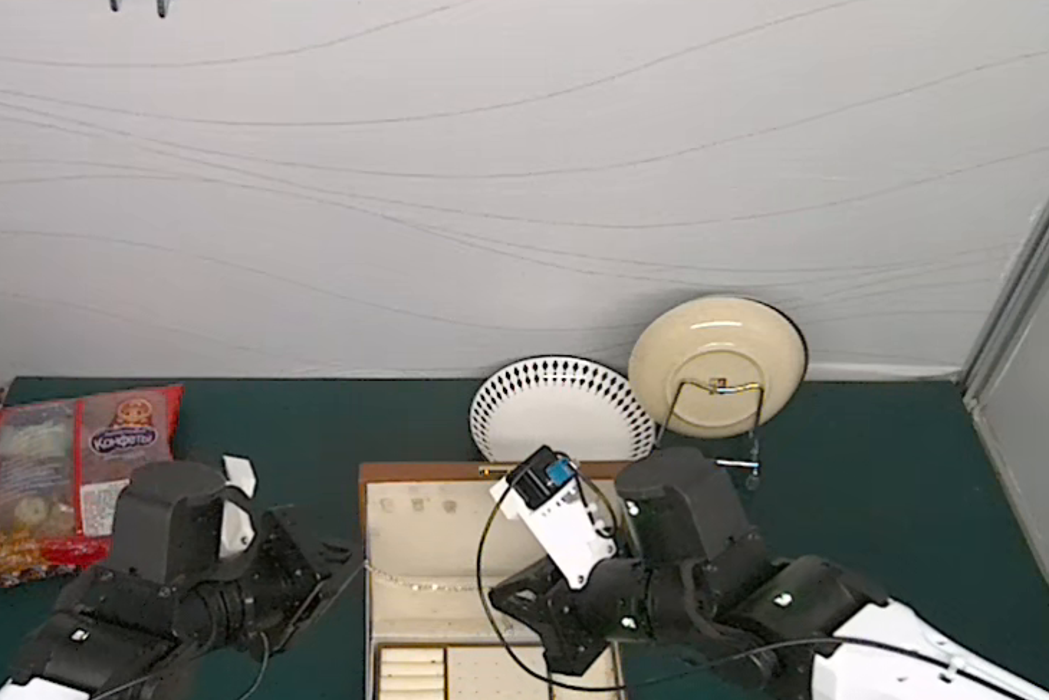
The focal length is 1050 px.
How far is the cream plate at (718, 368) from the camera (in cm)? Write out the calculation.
Opposite edges: (628, 368), (809, 368)
Real span ≈ 18.1 cm
Span in the image = 809 − 628 = 181 px
Distance from the camera = focal length × real span ÷ span in the image = 1050 × 18.1 ÷ 181 = 105.0 cm
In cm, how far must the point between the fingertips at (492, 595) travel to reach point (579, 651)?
10.7
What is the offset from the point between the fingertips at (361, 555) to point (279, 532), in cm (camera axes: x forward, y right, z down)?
-9.4, -4.8, -2.2
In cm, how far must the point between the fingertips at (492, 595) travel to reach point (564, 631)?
10.9
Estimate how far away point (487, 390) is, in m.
1.187
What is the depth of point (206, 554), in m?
0.631
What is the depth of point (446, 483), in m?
0.886
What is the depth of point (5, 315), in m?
1.179
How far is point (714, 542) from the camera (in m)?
0.621
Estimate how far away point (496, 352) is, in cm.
122.0
